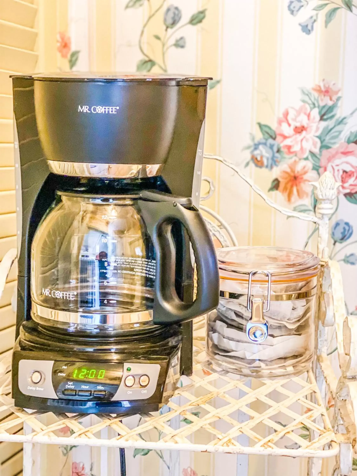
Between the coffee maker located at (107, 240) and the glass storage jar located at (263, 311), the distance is 18.6 cm.
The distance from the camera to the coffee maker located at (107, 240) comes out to 82.3 cm.
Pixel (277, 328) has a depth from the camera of 86.6 cm.
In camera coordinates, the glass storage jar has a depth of 85.7 cm.
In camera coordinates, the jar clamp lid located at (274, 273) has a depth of 86.1 cm.
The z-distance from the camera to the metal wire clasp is 84.6 cm.
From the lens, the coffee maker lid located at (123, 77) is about 76.7 cm away.
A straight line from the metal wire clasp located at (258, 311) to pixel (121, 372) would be 16.6 cm long.
